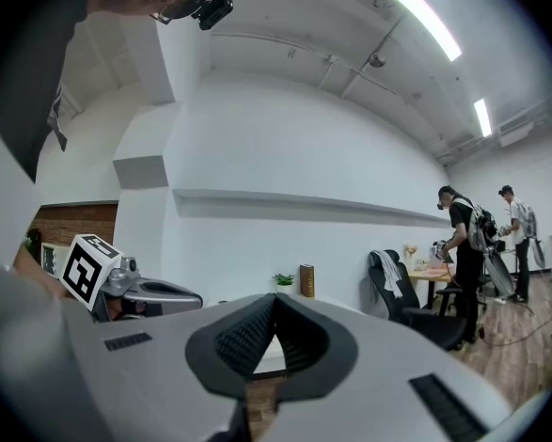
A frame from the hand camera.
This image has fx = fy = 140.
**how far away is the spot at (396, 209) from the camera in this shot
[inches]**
52.1 in

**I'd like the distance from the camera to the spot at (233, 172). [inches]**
36.9 in

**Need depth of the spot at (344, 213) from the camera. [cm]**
128.1 cm

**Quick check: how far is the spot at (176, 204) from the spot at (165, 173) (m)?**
0.243 m

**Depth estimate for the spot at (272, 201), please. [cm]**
113.4 cm

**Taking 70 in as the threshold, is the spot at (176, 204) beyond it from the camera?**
No

